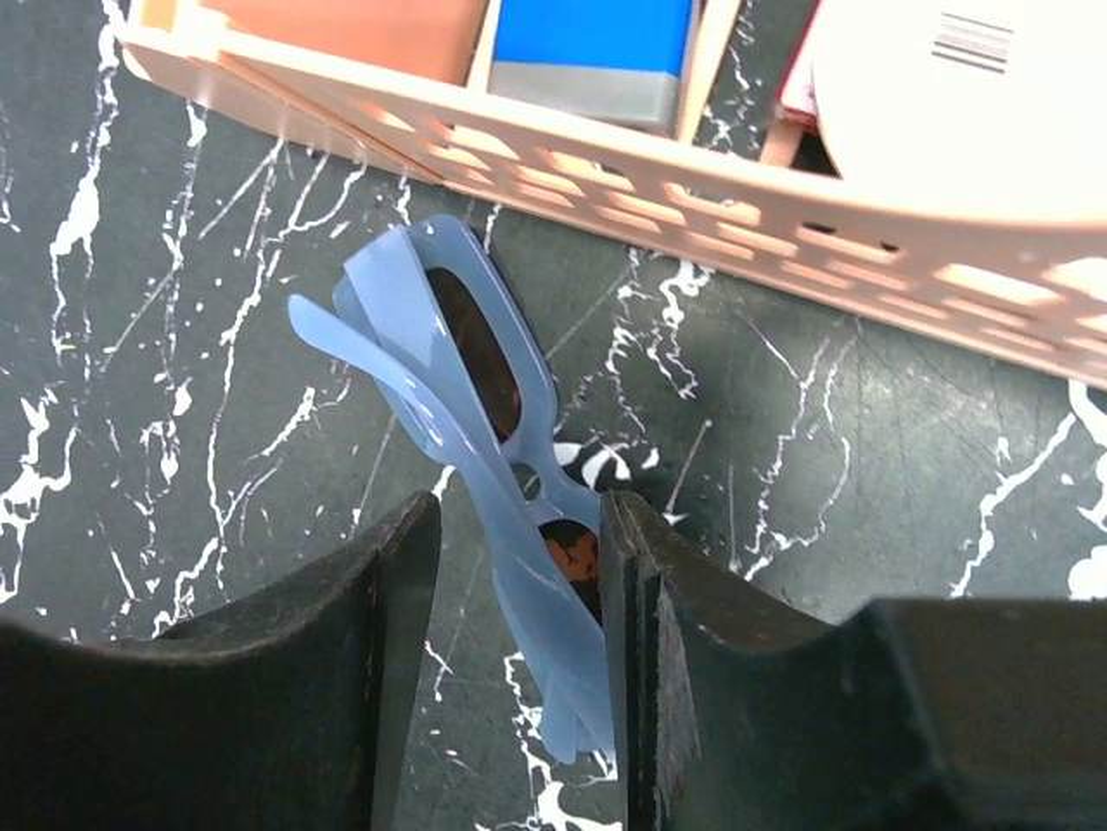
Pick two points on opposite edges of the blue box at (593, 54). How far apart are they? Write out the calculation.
Actual size ≈ 4.3 cm
Opposite edges: (495, 40), (683, 67)
Size in pixels = √((683 − 495)² + (67 − 40)²) = 190 px
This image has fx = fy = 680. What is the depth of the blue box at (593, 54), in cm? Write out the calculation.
Depth = focal length × actual size / size in pixels = 680 × 4.3 / 190 = 15.4 cm
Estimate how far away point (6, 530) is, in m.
0.241
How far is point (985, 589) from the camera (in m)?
0.160
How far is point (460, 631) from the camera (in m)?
0.197
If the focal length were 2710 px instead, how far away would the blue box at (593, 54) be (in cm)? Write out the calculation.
Depth = focal length × actual size / size in pixels = 2710 × 4.3 / 190 = 61.3 cm
